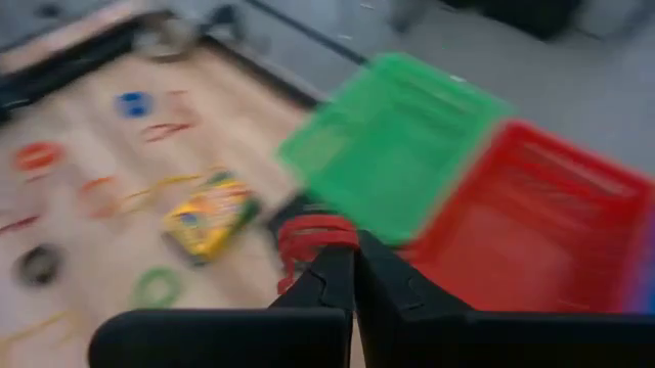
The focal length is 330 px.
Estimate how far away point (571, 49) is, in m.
1.871
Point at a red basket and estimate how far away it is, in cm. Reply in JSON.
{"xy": [528, 245], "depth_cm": 25.6}
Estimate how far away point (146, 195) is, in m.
0.452
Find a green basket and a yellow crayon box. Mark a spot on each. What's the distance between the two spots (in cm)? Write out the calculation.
Green basket: pixel (381, 149), depth ≈ 31.2 cm
Yellow crayon box: pixel (206, 220), depth ≈ 40.0 cm
Gap in the image plane ≈ 21.1 cm
Depth gap = 40.0 - 31.2 = 8.8 cm
Straight-line distance = sqrt(gap in the image plane^2 + depth gap^2) = sqrt(21.1^2 + 8.8^2) = 22.9 cm
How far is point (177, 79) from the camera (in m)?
0.579
